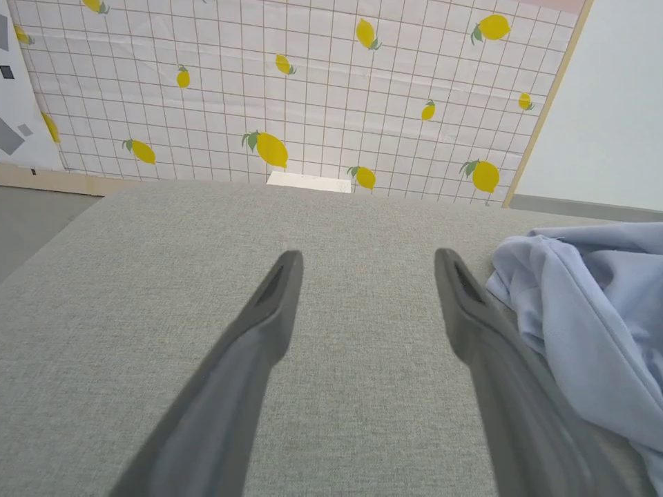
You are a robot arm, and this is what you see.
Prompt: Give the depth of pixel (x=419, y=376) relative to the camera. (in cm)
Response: 21.1 cm

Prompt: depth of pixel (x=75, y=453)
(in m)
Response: 0.173 m

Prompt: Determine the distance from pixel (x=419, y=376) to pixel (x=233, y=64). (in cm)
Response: 75.7 cm

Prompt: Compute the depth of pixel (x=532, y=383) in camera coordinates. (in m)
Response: 0.064 m

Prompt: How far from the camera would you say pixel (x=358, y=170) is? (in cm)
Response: 86.6 cm

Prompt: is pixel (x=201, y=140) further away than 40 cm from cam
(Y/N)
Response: Y

